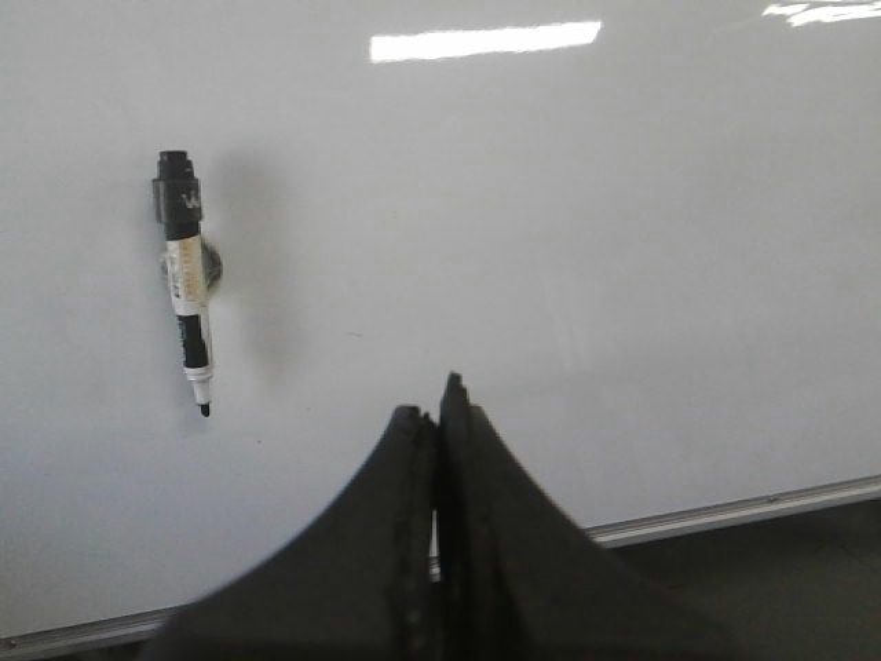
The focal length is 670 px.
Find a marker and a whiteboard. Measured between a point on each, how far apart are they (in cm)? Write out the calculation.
Marker: pixel (175, 186), depth ≈ 32.5 cm
Whiteboard: pixel (622, 227), depth ≈ 39.3 cm
Gap in the image plane ≈ 23.3 cm
Depth gap = 39.3 − 32.5 = 6.8 cm
Distance = √(gap in the image plane² + depth gap²) = √(23.3² + 6.8²) = 24.3 cm
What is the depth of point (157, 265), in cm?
36.1
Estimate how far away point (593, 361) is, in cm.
41.2
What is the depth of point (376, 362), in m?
0.392
